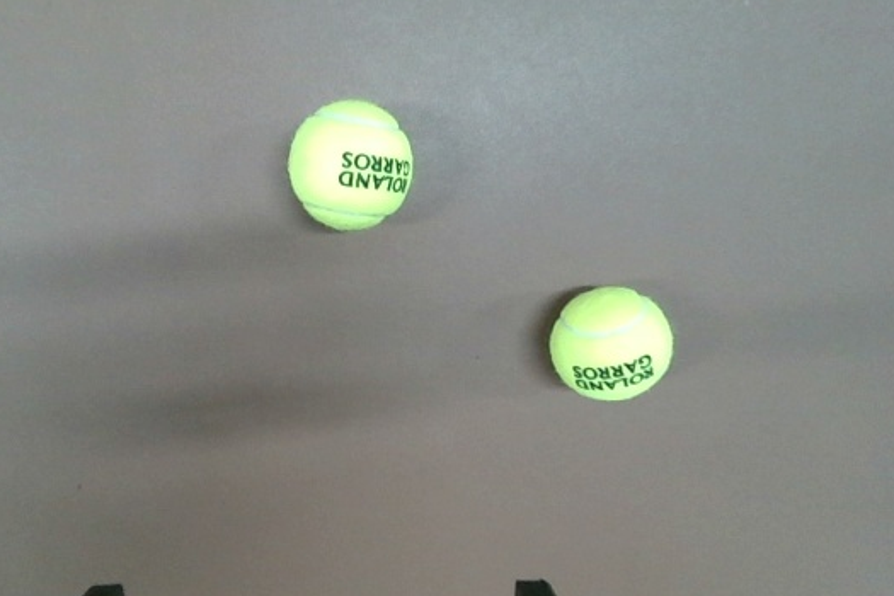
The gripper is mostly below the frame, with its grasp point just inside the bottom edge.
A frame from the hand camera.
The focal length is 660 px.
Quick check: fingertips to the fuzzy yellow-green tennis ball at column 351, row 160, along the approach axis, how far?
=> About 7.2 inches.
